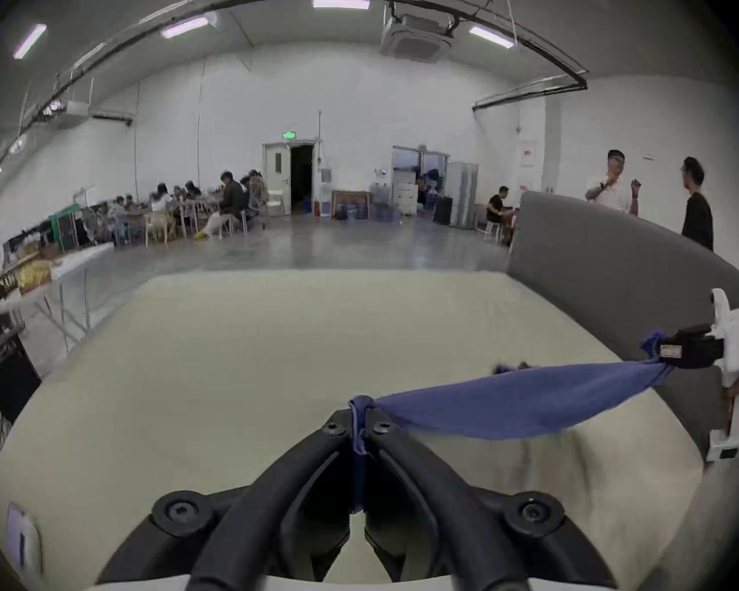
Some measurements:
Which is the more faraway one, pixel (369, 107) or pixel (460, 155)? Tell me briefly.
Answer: pixel (460, 155)
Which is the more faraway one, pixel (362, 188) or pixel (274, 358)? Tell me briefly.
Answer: pixel (362, 188)
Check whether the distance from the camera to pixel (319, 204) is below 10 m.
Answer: Yes.
